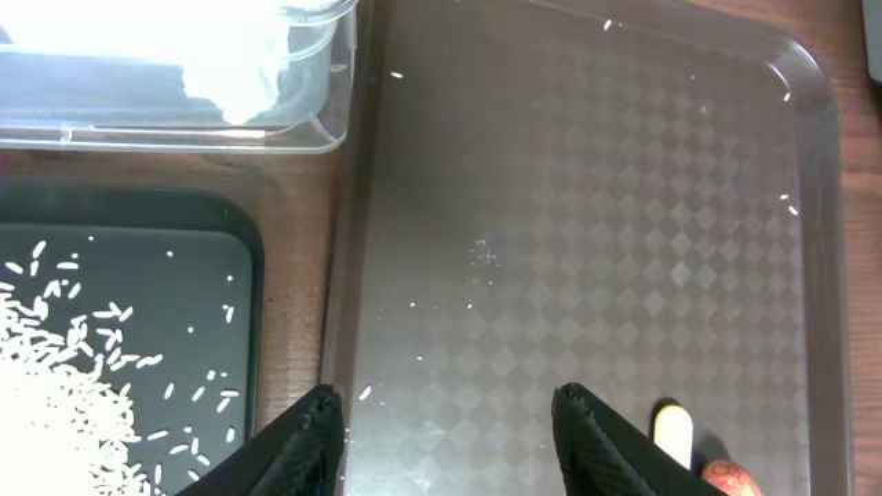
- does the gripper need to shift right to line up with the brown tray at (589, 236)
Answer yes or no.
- Yes.
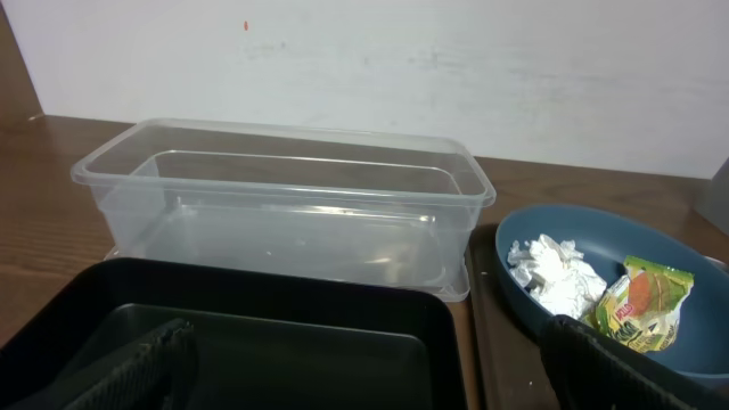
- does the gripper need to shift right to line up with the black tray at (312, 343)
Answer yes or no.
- No.
